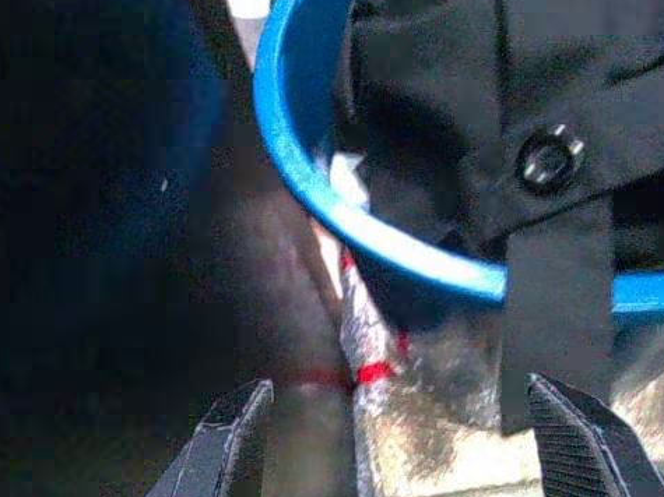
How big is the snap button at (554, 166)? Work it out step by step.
Physical size: about 2.1 cm
Endpoints: (527, 139), (570, 182)
Size in pixels = sqrt((570 - 527)^2 + (182 - 139)^2) = 61 px
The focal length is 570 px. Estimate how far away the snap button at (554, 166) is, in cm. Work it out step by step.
Distance = focal length * physical size / size in pixels = 570 * 2.1 / 61 = 19.6 cm
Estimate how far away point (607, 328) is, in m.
0.187
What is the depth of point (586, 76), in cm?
19.4
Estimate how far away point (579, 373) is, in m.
0.190
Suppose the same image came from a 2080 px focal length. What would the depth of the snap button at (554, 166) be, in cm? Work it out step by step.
Distance = focal length * physical size / size in pixels = 2080 * 2.1 / 61 = 71.6 cm
